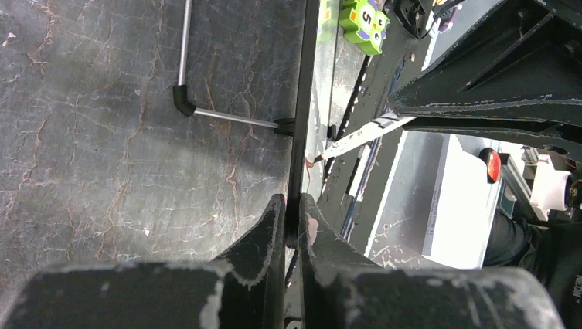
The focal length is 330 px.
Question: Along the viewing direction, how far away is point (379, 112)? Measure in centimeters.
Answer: 44.3 cm

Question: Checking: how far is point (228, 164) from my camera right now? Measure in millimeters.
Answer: 301 mm

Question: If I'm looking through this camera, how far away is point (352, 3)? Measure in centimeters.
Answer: 36.9 cm

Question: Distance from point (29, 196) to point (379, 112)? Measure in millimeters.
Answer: 377 mm

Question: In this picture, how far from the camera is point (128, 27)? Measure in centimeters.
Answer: 23.7 cm

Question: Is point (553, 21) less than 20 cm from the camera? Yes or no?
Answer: yes

